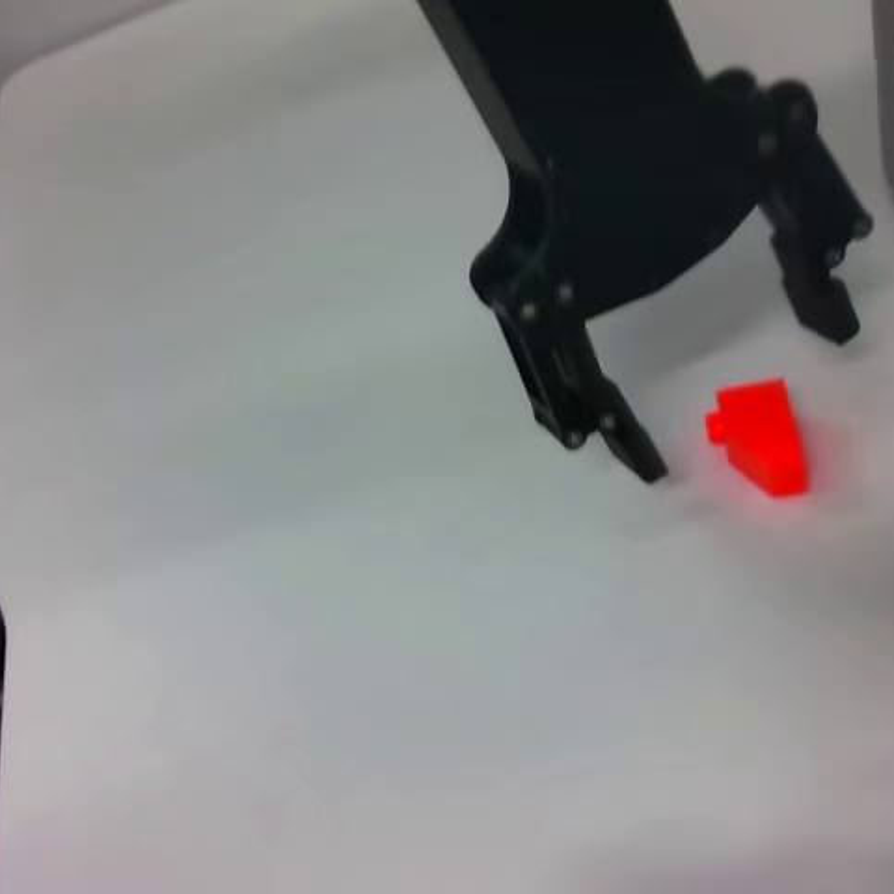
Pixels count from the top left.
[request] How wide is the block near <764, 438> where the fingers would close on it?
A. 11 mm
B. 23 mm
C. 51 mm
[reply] B. 23 mm
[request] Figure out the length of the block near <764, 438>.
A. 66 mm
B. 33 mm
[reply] B. 33 mm
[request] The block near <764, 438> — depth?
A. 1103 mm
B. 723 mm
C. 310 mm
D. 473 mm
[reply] C. 310 mm
